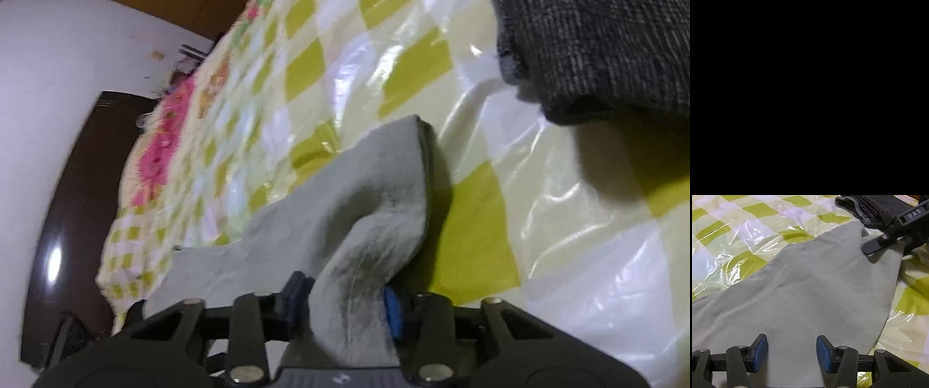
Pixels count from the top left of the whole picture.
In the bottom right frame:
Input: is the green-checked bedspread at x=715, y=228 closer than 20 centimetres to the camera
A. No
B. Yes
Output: A
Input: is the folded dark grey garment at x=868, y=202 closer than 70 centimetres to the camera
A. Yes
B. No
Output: A
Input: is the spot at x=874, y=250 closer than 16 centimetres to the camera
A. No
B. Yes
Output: A
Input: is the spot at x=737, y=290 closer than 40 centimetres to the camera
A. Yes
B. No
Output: A
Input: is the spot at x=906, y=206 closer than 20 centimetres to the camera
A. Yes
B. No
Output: B
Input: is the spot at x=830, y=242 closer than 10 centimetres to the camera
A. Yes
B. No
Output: B
